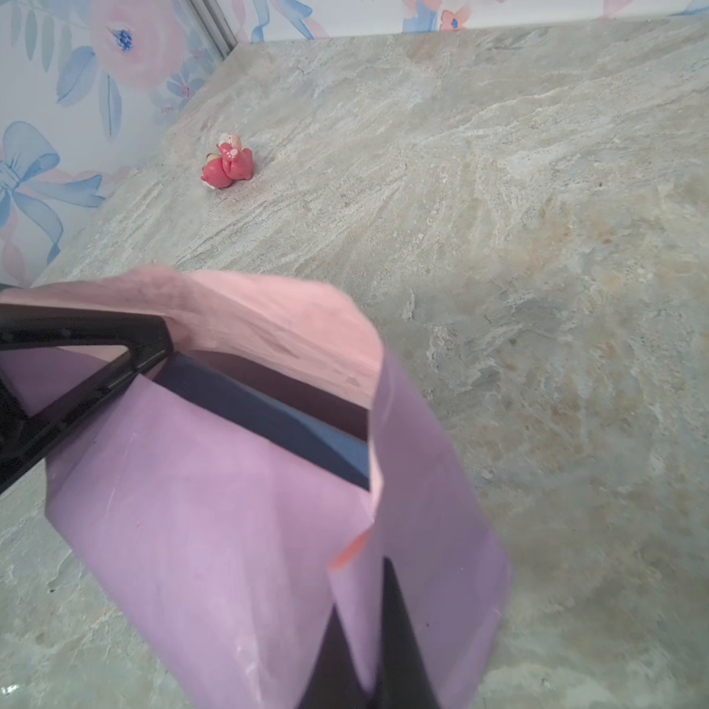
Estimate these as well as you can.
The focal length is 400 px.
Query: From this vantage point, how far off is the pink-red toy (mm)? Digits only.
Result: 439
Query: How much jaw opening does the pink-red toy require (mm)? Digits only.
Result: 49
